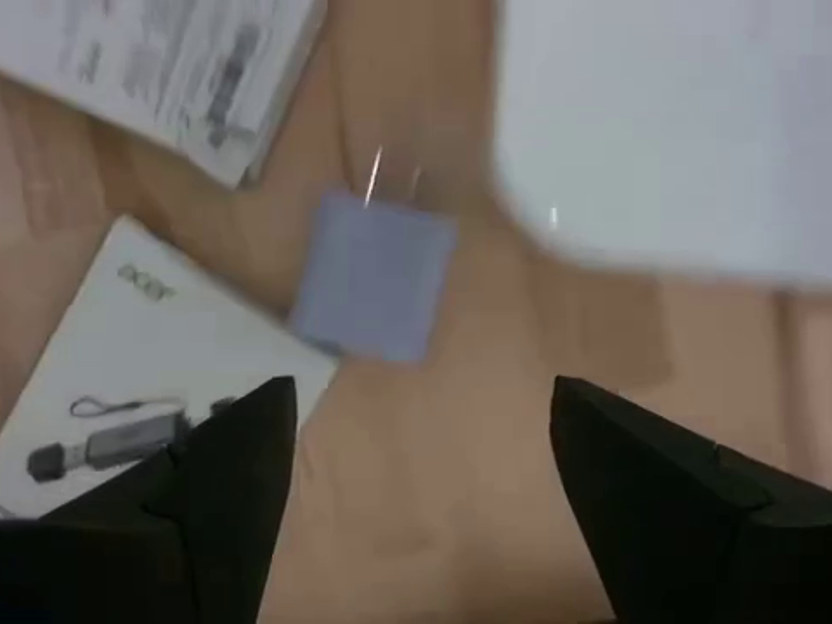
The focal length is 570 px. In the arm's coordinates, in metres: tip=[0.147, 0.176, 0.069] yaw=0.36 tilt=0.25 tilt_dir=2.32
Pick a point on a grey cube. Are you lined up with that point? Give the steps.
Grey cube: pixel (375, 274)
Where the gripper would land: (437, 336)
Error right in the picture ≈ -0.020 m
Error up in the picture ≈ 0.020 m
Picture right, in the arm's axes = (cos(yaw), sin(yaw)) = (cos(0.36), sin(0.36)) = (0.936, 0.352)
Picture up, in the arm's axes = (-sin(yaw), cos(yaw)) = (-0.352, 0.936)
Move = error right · picture right + error up · picture up = -0.020 · (0.936, 0.352) + 0.020 · (-0.352, 0.936) = (-0.026, 0.012) m
Target = tip + move = (0.147, 0.176) + (-0.026, 0.012) = (0.121, 0.188) m
Distance to move = √((-0.026)² + 0.012²) = 0.029 m
Lined up (within 0.02 m)? 0.029 ≥ 0.02, so no
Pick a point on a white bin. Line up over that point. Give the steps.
White bin: pixel (730, 139)
Where the gripper would land: (437, 336)
Error right in the picture ≈ 0.092 m
Error up in the picture ≈ 0.064 m
Picture right, in the arm's axes = (cos(yaw), sin(yaw)) = (cos(0.36), sin(0.36)) = (0.936, 0.352)
Picture up, in the arm's axes = (-sin(yaw), cos(yaw)) = (-0.352, 0.936)
Move = error right · picture right + error up · picture up = 0.092 · (0.936, 0.352) + 0.064 · (-0.352, 0.936) = (0.064, 0.092) m
Target = tip + move = (0.147, 0.176) + (0.064, 0.092) = (0.211, 0.268) m
Distance to move = √(0.064² + 0.092²) = 0.112 m
Lined up to begin with (within 0.02 m)? 0.112 ≥ 0.02, so no
